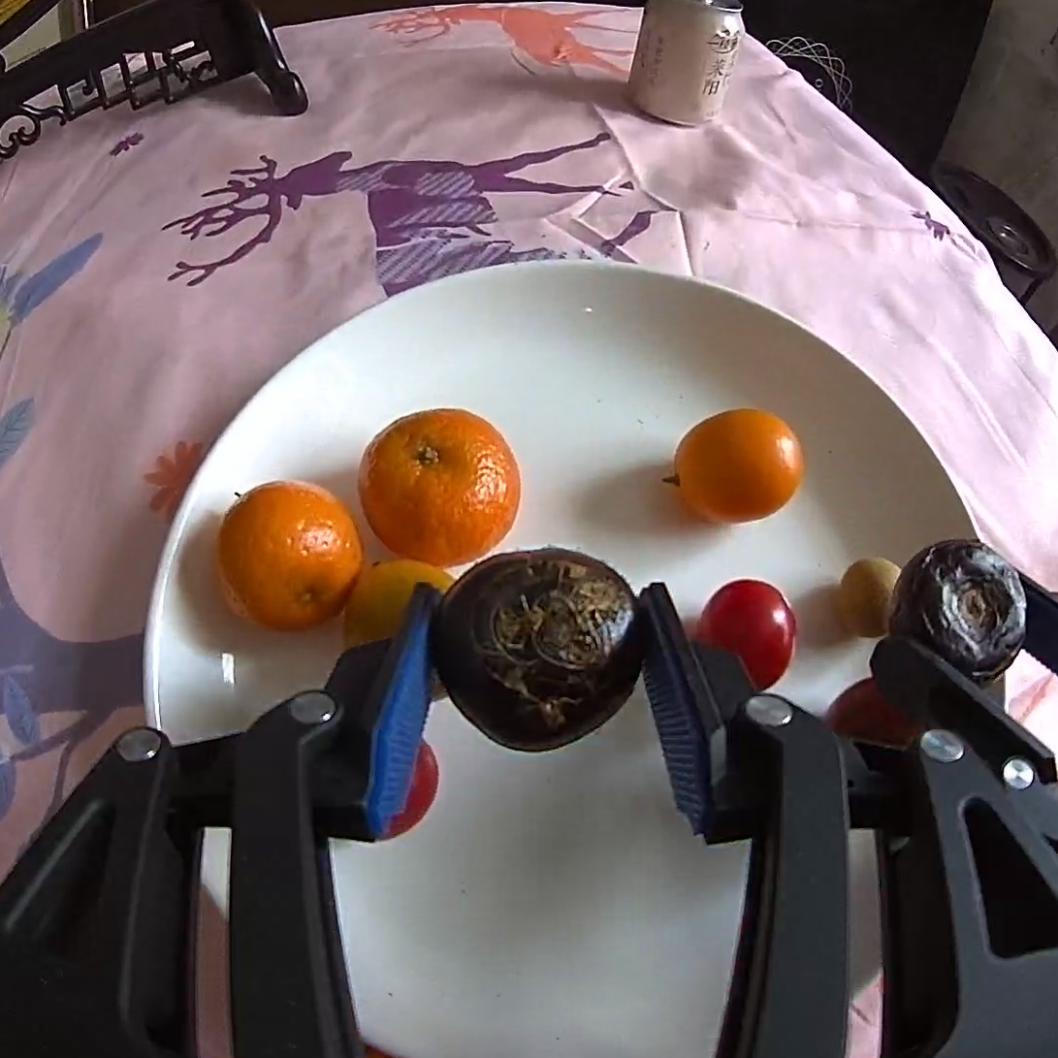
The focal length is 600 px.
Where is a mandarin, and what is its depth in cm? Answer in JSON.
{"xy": [437, 474], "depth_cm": 15.1}
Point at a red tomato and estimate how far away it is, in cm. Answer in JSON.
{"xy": [744, 619], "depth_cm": 14.8}
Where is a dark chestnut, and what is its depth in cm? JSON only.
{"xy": [534, 641], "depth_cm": 10.2}
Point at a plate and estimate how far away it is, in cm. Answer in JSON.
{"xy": [545, 934], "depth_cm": 12.0}
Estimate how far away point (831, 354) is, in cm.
19.5
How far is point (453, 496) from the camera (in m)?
0.151
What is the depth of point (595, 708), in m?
0.101
